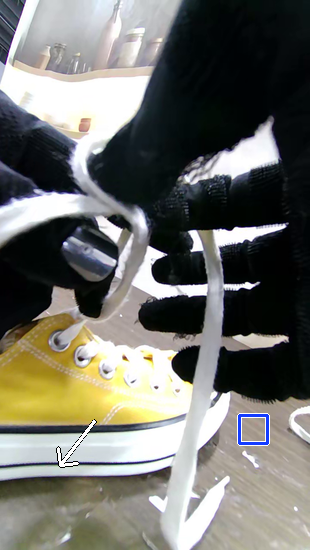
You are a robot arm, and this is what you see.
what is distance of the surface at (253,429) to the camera 0.232 m
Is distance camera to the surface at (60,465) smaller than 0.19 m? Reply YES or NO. YES
